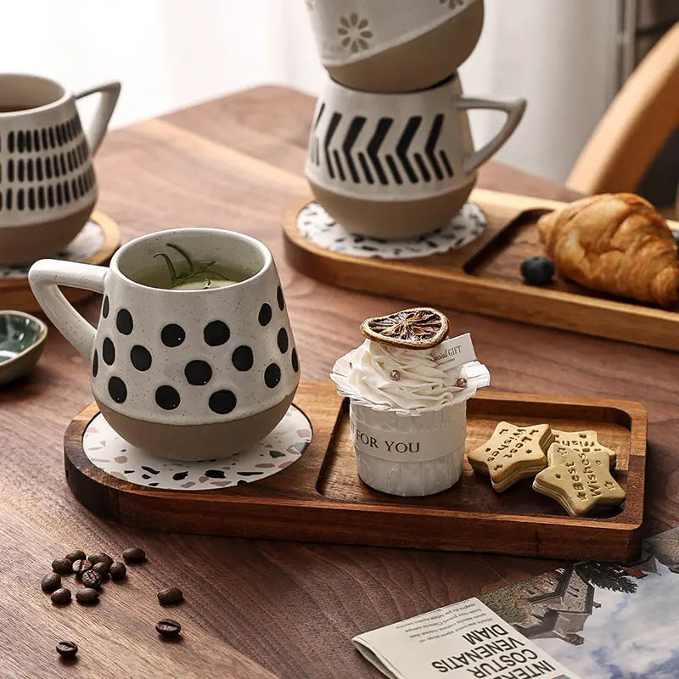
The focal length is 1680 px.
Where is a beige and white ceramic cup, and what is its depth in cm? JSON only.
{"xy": [182, 345], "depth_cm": 78.8}
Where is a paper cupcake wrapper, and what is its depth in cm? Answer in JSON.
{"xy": [459, 396], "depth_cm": 79.2}
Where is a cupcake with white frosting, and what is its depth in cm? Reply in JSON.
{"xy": [409, 401], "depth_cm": 78.5}
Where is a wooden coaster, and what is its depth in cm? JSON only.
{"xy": [391, 518], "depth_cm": 78.9}
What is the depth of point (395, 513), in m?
0.79
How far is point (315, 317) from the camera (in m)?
1.01
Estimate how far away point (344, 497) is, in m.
0.81
